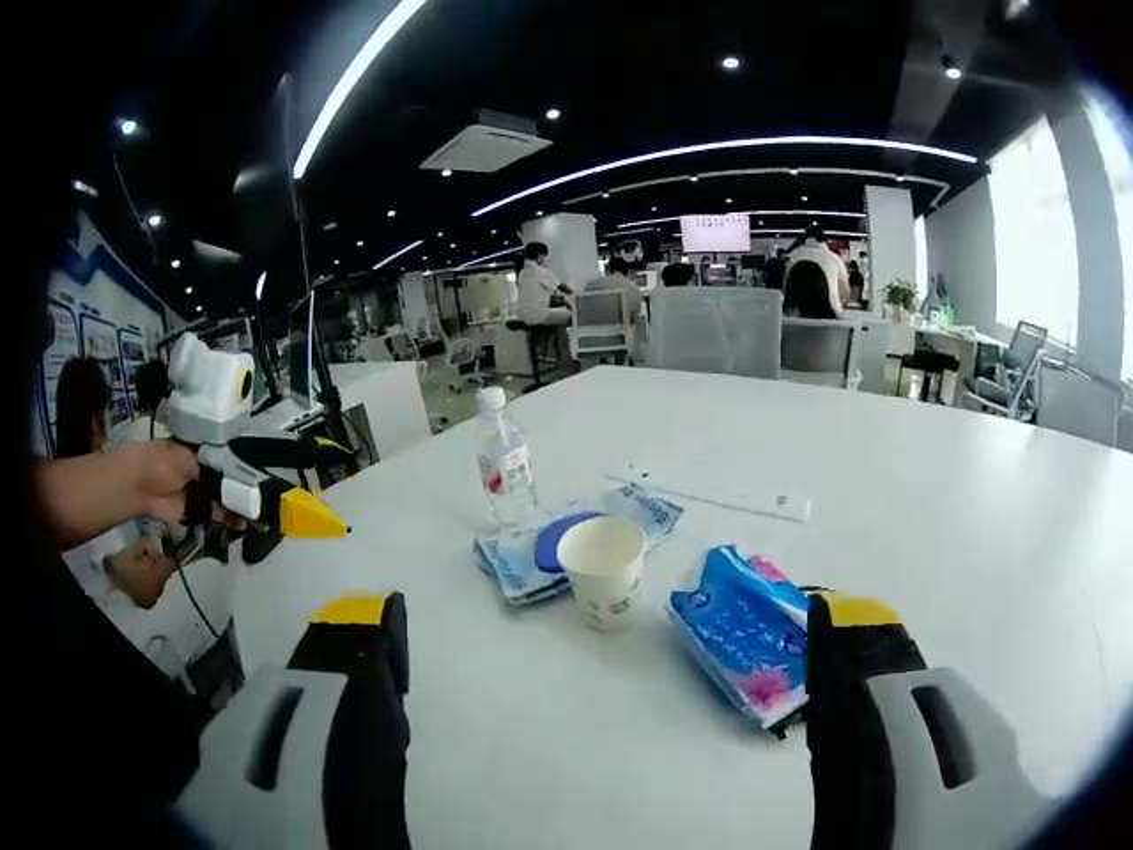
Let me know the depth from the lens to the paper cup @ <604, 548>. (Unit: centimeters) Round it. Maybe 32 centimeters.
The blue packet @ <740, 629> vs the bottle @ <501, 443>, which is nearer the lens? The closer one is the blue packet.
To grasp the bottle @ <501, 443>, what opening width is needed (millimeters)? The bottle @ <501, 443>: about 60 millimeters.
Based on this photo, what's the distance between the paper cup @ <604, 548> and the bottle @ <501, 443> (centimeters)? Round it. They're about 17 centimeters apart.
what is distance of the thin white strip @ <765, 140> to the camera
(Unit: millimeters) About 2709 millimeters from the camera.
